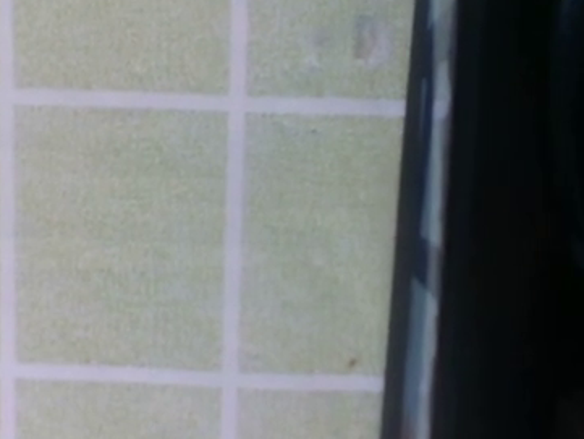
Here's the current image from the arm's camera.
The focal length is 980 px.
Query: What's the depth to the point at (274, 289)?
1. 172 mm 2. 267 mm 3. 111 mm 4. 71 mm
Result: 1
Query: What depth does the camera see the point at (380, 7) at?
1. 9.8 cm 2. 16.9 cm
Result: 2
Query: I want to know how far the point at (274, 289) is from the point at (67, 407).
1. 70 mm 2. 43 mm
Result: 2
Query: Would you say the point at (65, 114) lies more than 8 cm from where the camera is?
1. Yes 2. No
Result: 1
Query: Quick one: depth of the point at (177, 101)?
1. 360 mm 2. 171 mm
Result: 2
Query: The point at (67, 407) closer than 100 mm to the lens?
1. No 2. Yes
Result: 1
